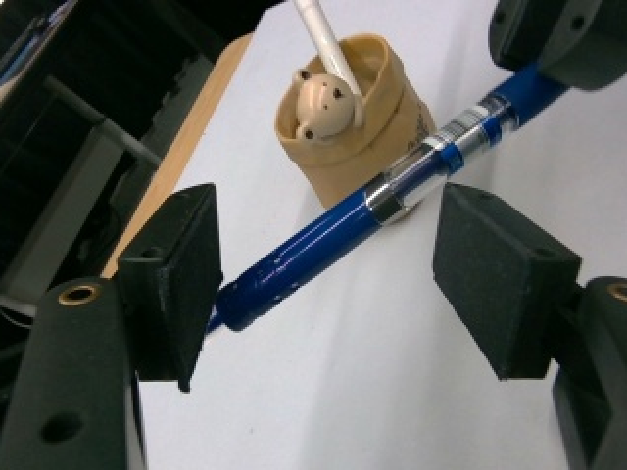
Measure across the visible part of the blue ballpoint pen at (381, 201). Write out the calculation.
Real size ~ 1.0 cm
Opposite edges: (369, 185), (394, 219)
Size in the image = sqrt((394 - 369)**2 + (219 - 185)**2) = 42 px
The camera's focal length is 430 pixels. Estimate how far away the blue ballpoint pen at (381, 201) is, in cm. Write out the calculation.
Depth = focal length * real size / size in the image = 430 * 1.0 / 42 = 10.2 cm
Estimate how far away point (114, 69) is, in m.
2.227
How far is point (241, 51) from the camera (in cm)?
57.4
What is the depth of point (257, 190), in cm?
35.4
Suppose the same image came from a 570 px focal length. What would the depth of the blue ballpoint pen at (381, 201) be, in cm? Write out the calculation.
Depth = focal length * real size / size in the image = 570 * 1.0 / 42 = 13.6 cm
